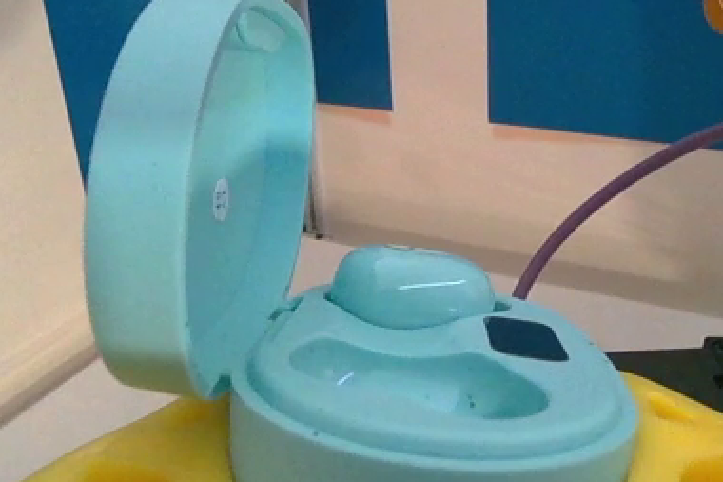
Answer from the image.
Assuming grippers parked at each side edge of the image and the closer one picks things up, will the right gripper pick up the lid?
no
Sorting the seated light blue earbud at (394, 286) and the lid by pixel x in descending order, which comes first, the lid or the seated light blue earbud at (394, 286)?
the seated light blue earbud
